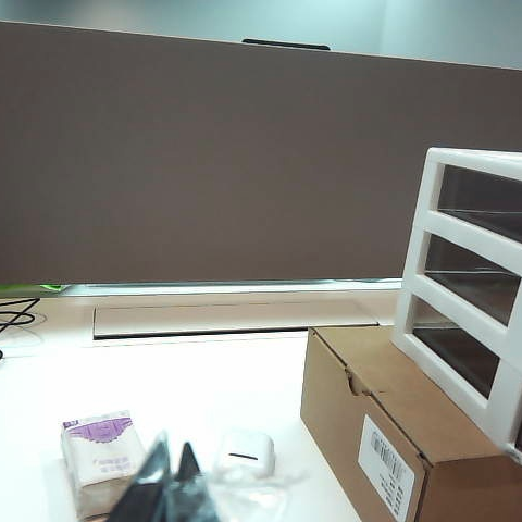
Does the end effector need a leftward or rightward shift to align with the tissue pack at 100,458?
Left
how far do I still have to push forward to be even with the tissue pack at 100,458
17.0 cm
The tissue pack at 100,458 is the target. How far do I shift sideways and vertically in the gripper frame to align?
Left: 7.8 cm, down: 20.7 cm
